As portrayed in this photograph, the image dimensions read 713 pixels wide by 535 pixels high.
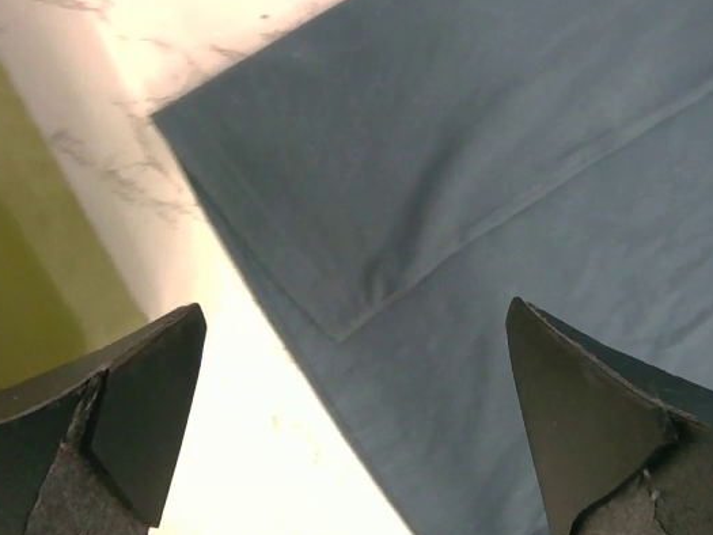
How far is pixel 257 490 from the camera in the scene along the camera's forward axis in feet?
1.046

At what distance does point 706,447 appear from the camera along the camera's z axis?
0.212 feet

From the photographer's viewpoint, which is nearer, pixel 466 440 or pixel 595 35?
pixel 595 35

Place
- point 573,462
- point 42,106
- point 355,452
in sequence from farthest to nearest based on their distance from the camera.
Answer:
point 355,452 → point 42,106 → point 573,462

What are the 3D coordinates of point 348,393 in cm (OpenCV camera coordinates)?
(-0.5, 7.3, 31.1)

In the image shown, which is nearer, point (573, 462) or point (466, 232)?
point (573, 462)

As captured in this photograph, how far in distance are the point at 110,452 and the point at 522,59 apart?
0.897 ft

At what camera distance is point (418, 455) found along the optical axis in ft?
1.047

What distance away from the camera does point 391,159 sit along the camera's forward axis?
290mm

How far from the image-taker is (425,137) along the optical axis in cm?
28.9

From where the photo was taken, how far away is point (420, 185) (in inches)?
11.52

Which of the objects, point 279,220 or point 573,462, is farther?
point 279,220

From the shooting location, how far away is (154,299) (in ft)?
0.974

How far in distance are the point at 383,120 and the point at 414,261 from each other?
0.080 meters

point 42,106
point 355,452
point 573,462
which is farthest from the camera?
point 355,452

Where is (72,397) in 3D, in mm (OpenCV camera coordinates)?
(-45, 21, 85)

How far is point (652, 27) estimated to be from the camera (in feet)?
0.930

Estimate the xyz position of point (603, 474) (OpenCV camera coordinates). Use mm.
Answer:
(43, 36, 92)

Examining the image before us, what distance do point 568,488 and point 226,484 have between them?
0.254 m

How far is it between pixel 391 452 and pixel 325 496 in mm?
48

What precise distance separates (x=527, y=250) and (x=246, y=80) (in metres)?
0.181

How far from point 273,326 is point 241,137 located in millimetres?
106

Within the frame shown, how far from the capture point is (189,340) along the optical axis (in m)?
0.138
